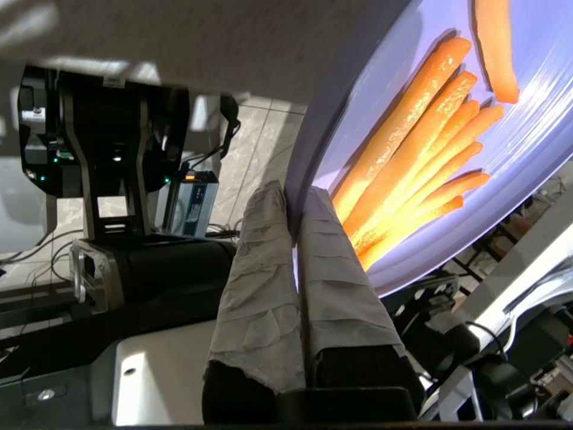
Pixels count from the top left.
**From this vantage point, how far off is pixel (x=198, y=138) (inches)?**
33.7 inches

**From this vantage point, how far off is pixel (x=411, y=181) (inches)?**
6.8 inches

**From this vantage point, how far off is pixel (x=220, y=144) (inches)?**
35.5 inches

